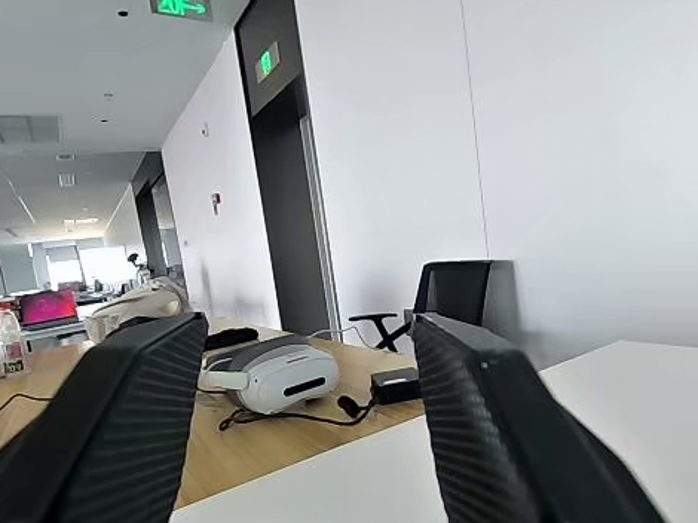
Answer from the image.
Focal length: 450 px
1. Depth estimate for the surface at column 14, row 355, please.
Somewhere near 130.2 cm.
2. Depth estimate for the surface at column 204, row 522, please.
Somewhere near 40.9 cm.
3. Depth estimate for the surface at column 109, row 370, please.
Somewhere near 6.5 cm.
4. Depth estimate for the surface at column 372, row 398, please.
Somewhere near 69.2 cm.
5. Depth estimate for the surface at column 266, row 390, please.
Somewhere near 65.1 cm.
